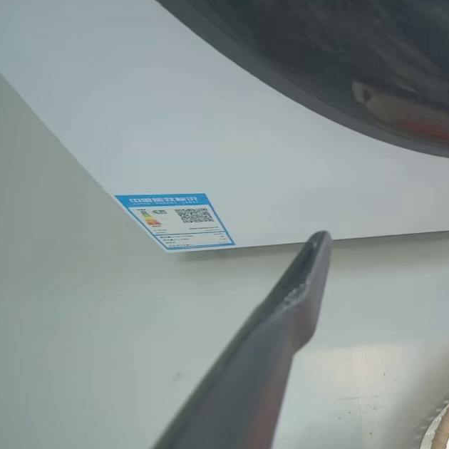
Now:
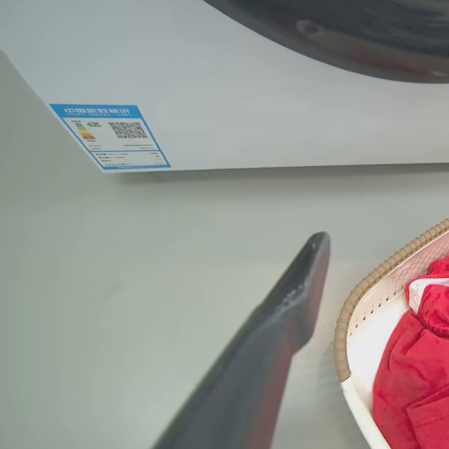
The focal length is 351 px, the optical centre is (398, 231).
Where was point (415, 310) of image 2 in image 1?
out of view
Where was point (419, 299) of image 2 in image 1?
out of view
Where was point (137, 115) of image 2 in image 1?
[204, 201]
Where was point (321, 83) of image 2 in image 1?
[396, 162]
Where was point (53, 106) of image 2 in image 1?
[118, 197]
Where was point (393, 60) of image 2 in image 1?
out of view
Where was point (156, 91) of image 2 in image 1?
[225, 179]
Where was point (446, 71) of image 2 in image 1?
out of view
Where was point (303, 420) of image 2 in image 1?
out of view
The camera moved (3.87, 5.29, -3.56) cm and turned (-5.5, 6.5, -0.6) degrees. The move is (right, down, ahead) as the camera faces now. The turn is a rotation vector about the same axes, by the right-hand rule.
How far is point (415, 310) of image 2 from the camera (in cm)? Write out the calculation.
In image 1: out of view, so can't triangulate
Depth by eye ≈ 41.1 cm
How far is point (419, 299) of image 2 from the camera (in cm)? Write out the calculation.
In image 1: out of view, so can't triangulate
Depth by eye ≈ 40.4 cm
